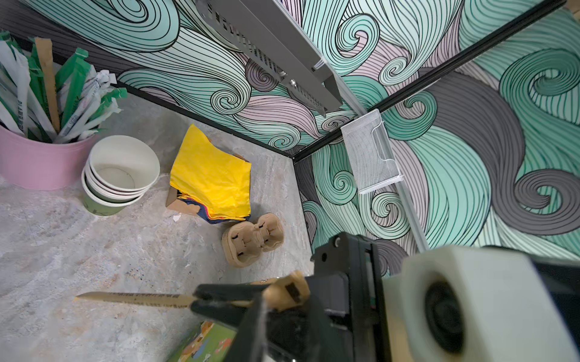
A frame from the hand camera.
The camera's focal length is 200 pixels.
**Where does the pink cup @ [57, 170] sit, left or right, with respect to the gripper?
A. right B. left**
B.

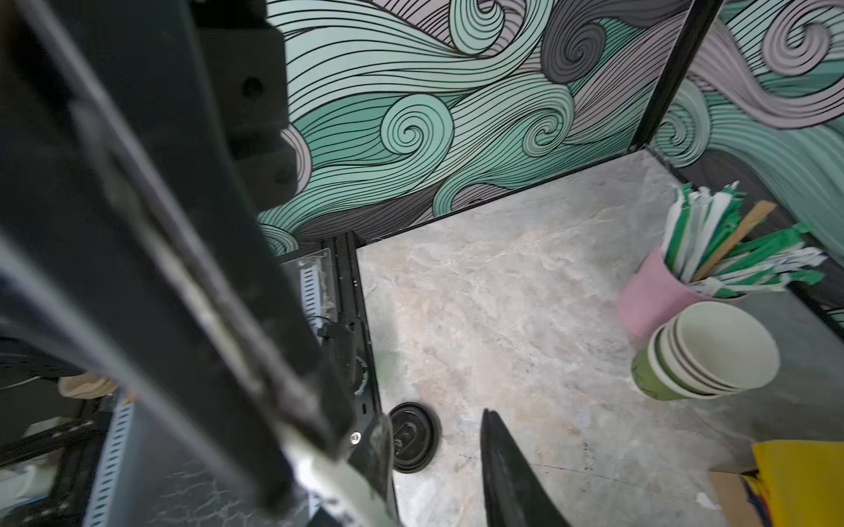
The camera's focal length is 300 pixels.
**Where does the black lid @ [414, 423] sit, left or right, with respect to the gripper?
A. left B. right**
A.

